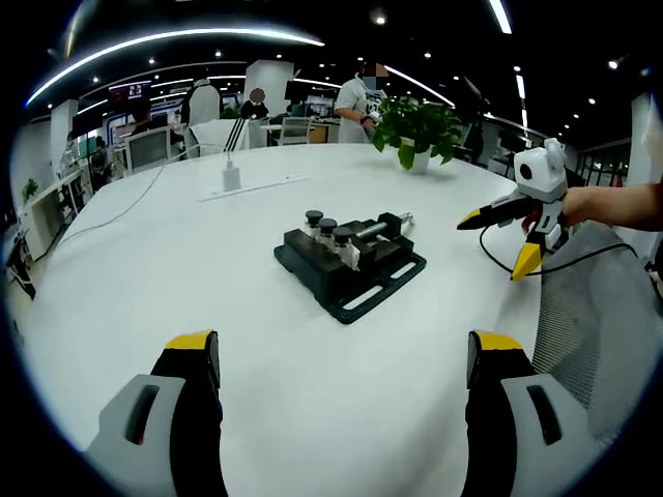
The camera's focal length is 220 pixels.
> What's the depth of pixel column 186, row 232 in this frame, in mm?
288 mm
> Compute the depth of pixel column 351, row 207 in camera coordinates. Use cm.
41.8 cm
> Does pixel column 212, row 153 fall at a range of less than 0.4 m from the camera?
Nope
